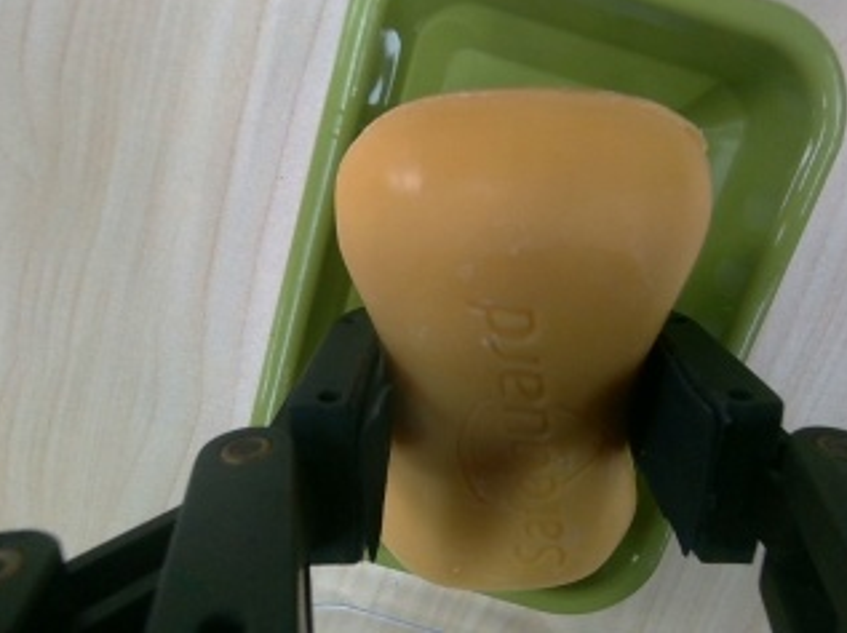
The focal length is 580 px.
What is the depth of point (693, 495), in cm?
7.6
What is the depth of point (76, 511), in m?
0.169
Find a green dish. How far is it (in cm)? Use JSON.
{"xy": [714, 52], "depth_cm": 10.9}
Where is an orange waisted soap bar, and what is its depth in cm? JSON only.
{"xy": [522, 196], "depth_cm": 7.0}
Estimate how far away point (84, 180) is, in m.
0.147
